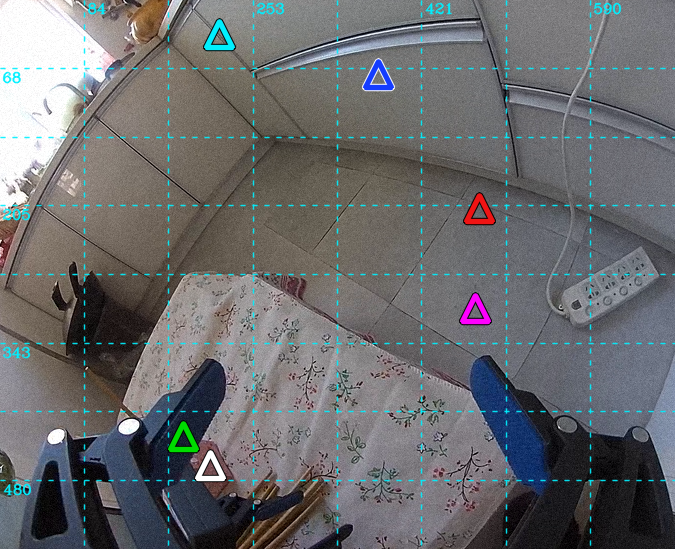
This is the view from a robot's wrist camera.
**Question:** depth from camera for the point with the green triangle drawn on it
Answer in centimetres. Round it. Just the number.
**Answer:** 7

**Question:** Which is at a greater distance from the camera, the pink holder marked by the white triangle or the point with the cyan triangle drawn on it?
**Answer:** point with the cyan triangle drawn on it

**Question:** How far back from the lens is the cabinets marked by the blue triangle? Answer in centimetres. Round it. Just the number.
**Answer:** 50

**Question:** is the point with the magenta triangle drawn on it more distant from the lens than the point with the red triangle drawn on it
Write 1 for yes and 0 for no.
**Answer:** 0

